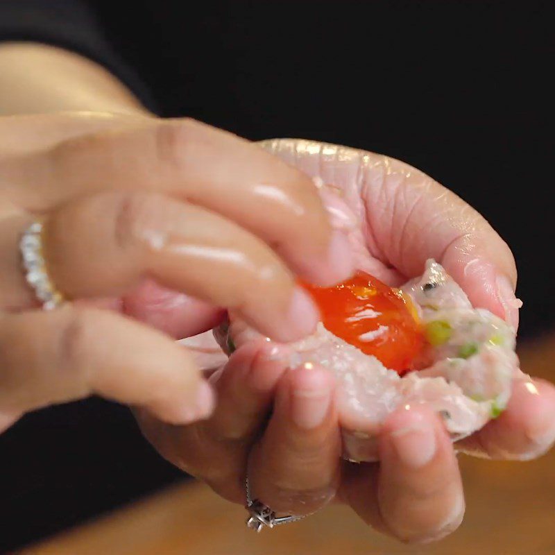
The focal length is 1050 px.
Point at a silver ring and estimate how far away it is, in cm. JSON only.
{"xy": [38, 268], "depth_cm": 23.4}
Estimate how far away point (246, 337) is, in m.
0.303
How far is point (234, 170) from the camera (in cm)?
24.3
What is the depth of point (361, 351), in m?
0.310
